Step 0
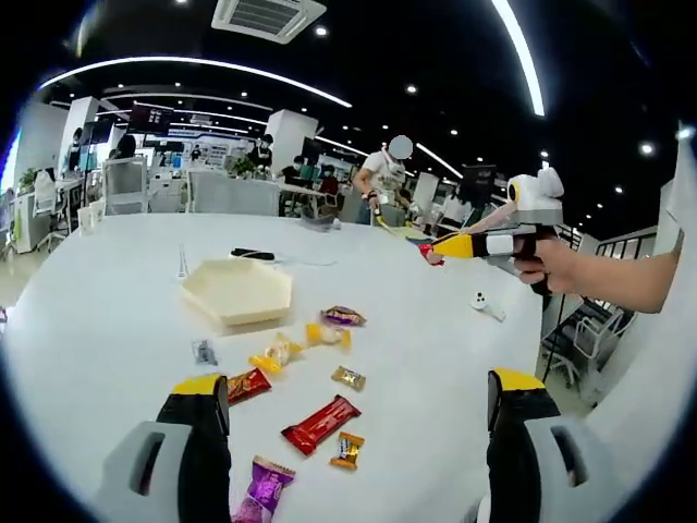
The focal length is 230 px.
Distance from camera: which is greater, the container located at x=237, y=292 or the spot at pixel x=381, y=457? the container located at x=237, y=292
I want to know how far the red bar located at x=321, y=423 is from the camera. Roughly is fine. ~20 cm
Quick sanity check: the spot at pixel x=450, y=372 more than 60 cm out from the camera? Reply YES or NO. NO
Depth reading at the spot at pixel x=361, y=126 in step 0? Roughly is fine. ~506 cm
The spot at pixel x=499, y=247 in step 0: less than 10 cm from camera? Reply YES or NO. NO
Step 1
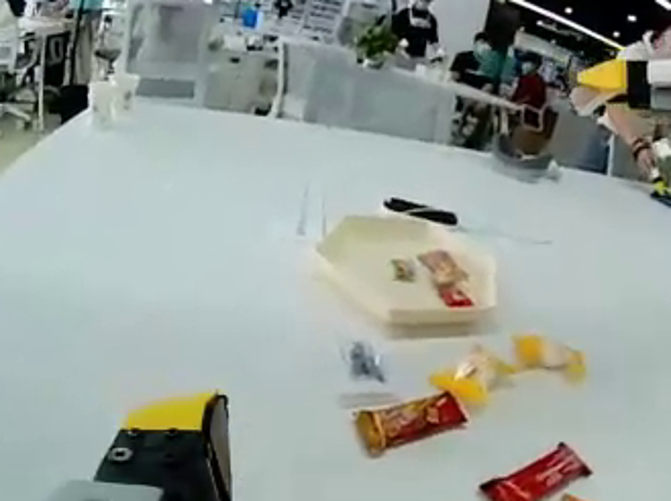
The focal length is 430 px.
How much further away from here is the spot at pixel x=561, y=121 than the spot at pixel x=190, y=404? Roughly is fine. ~408 cm
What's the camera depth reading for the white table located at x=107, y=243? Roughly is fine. ~45 cm
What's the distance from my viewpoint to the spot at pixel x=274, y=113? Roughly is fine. ~218 cm
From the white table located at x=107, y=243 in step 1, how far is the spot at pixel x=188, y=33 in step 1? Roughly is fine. ~172 cm
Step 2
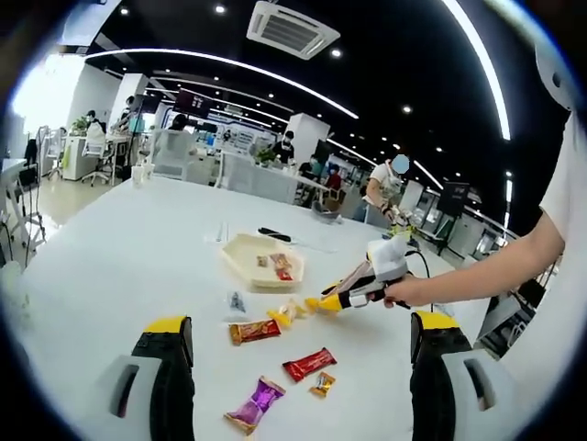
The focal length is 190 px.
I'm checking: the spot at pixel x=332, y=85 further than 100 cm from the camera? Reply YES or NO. YES
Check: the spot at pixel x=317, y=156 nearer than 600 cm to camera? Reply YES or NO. YES
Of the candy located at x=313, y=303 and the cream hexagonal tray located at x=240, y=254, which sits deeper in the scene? the cream hexagonal tray
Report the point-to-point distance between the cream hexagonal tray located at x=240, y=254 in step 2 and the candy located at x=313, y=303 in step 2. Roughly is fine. ~22 cm
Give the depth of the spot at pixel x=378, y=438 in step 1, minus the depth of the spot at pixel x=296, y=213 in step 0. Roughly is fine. -412 cm
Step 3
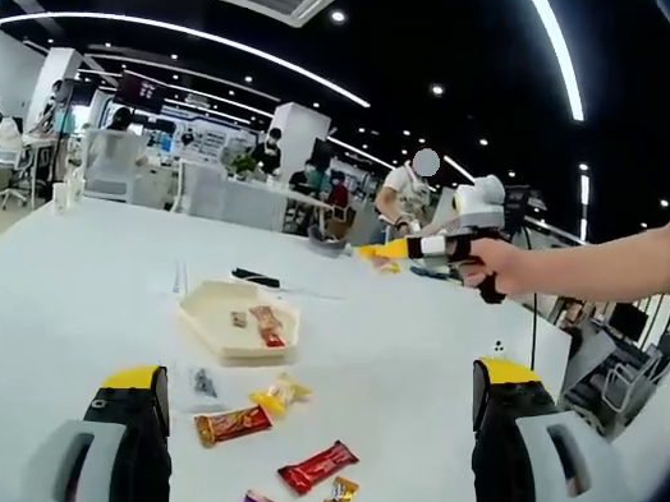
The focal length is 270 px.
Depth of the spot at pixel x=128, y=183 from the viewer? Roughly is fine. ~158 cm
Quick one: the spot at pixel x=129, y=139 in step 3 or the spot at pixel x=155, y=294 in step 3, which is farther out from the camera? the spot at pixel x=129, y=139 in step 3
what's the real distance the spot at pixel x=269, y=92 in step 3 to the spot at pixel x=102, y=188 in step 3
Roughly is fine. ~467 cm
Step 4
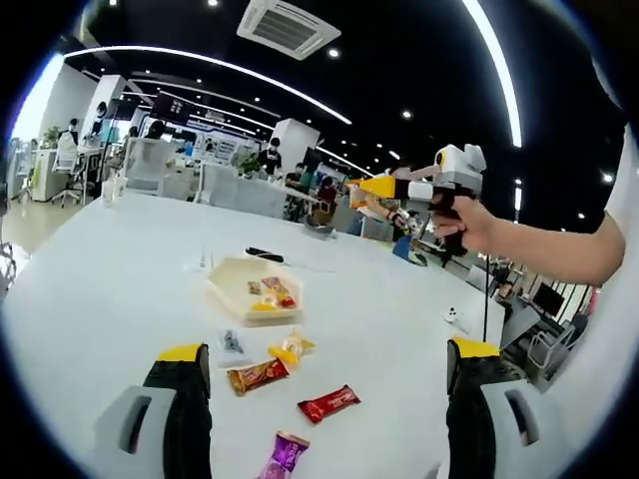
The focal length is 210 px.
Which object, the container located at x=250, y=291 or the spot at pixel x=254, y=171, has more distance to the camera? the spot at pixel x=254, y=171
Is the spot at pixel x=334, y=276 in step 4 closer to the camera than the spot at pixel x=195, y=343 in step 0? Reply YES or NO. NO
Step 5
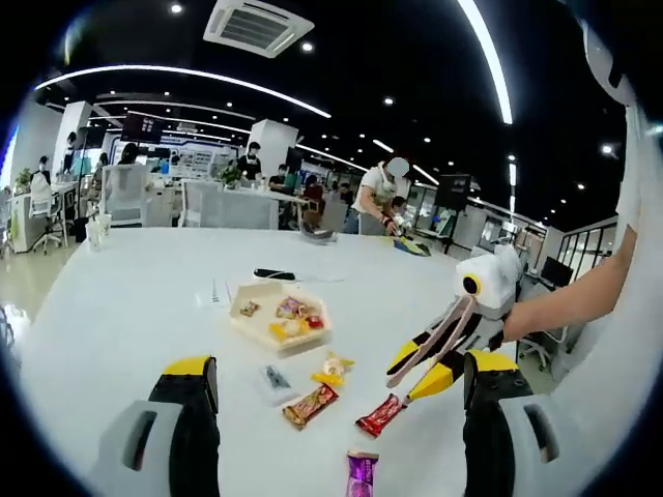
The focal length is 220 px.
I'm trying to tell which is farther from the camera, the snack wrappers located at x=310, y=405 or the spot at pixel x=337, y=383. the spot at pixel x=337, y=383
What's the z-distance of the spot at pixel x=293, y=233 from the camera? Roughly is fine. ~117 cm
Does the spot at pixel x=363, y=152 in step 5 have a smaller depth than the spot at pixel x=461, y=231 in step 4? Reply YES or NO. NO
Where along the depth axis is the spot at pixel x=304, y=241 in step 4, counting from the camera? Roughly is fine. ~93 cm
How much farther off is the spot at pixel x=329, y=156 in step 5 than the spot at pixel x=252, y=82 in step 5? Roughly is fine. ~295 cm
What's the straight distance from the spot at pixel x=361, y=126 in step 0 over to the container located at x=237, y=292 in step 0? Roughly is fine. ~591 cm
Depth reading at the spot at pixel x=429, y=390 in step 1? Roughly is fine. ~35 cm
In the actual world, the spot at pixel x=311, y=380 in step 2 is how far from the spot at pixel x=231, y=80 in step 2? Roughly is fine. ~592 cm
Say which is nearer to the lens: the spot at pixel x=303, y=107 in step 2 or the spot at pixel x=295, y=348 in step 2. the spot at pixel x=295, y=348 in step 2
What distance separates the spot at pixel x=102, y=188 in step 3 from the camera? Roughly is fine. ~141 cm
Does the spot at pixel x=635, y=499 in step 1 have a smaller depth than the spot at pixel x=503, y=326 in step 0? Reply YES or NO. YES
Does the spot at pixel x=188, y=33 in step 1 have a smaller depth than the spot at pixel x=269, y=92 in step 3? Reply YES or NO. YES
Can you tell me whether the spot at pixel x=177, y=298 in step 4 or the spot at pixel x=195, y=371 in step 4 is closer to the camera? the spot at pixel x=195, y=371 in step 4
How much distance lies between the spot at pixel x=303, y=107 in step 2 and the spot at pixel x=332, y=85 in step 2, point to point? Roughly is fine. ~203 cm
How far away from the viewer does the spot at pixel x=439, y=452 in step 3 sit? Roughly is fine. ~28 cm
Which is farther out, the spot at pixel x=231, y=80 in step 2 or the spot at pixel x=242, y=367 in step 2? the spot at pixel x=231, y=80 in step 2
